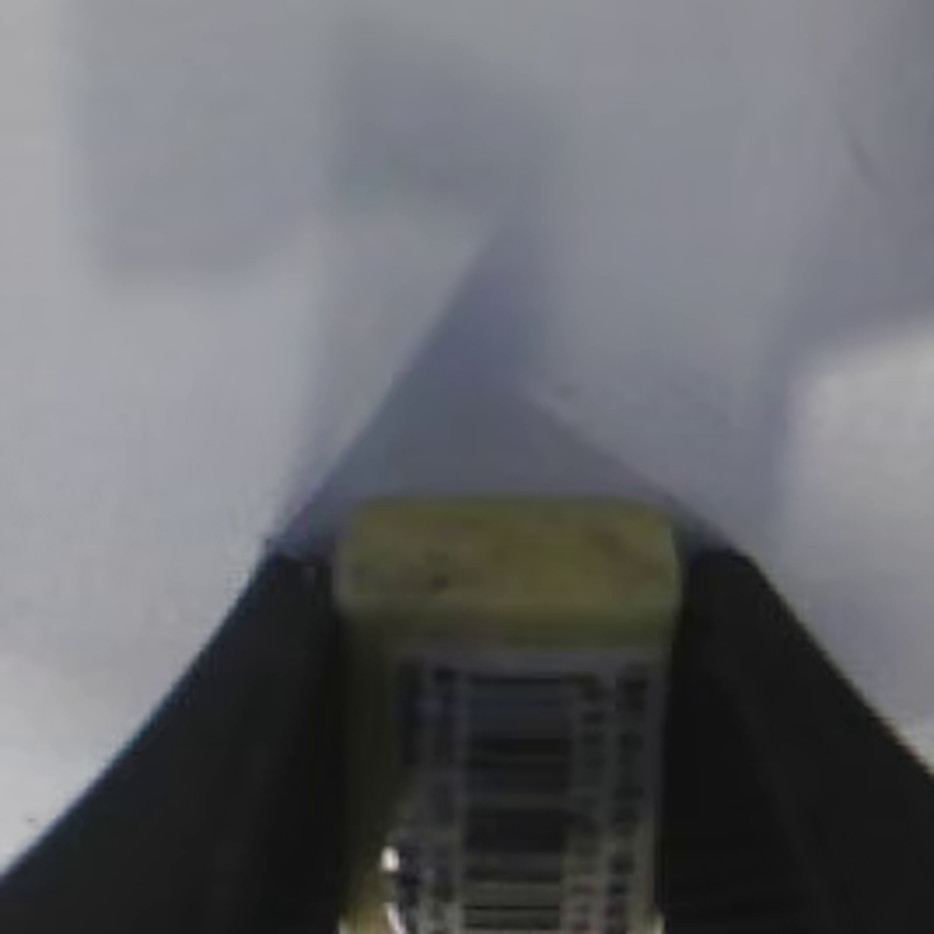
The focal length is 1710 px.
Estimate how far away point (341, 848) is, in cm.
11.0
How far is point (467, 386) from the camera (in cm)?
11.2
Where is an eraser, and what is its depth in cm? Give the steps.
Location: (505, 743)
Edge pixels: (351, 746), (662, 746)
Size in the image = 662 - 351 = 311 px
True size ≈ 2.0 cm
Depth = focal length × true size / size in the image = 1710 × 2.0 / 311 = 11.0 cm
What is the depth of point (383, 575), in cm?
10.8
